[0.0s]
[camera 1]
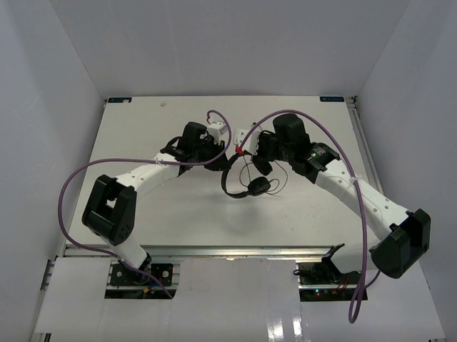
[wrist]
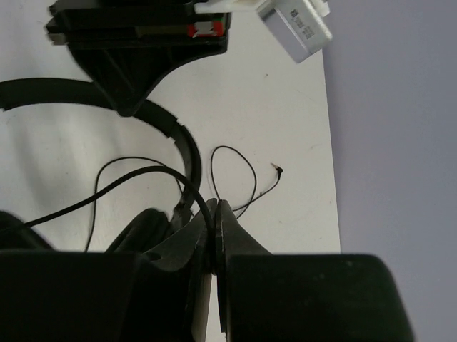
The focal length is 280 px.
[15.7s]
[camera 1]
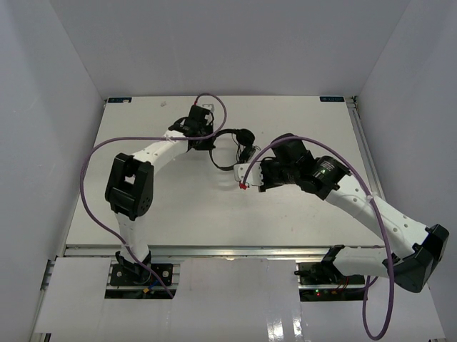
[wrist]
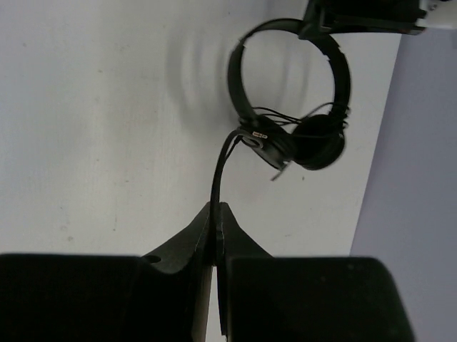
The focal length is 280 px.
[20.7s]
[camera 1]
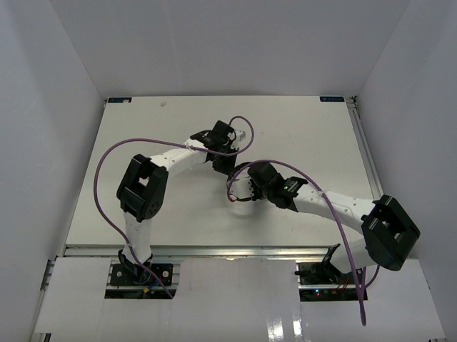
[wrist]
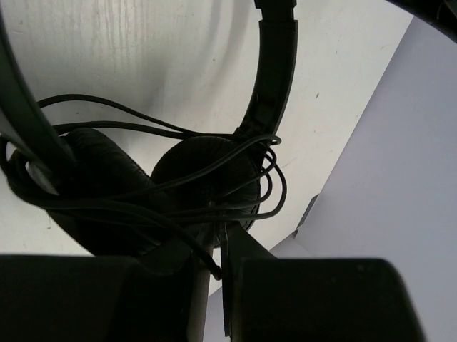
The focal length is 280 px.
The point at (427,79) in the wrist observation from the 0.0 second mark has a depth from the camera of 17.5 inches.
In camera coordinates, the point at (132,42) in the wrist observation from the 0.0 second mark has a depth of 6.4 inches.
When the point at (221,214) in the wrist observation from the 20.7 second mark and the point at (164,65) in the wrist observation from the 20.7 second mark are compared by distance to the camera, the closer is the point at (221,214) in the wrist observation from the 20.7 second mark.
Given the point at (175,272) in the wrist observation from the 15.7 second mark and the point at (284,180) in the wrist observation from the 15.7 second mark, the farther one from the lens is the point at (284,180) in the wrist observation from the 15.7 second mark.
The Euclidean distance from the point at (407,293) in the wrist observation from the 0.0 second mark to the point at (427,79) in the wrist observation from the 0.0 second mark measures 15.7 inches.
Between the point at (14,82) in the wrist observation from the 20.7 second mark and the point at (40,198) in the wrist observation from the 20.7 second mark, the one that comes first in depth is the point at (14,82) in the wrist observation from the 20.7 second mark.
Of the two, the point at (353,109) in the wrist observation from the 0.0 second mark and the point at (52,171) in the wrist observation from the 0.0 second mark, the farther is the point at (353,109) in the wrist observation from the 0.0 second mark.
